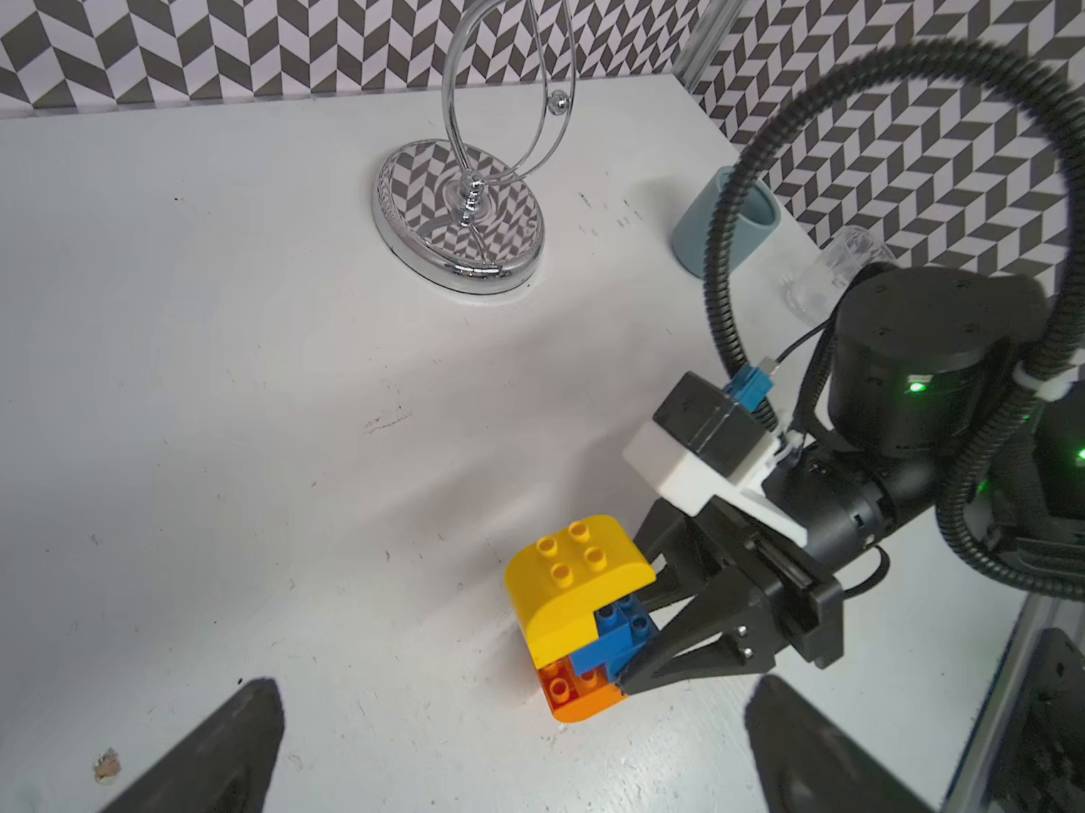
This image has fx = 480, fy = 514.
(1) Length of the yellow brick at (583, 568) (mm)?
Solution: About 60 millimetres.
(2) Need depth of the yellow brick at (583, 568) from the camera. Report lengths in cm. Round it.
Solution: It's roughly 21 centimetres from the lens.
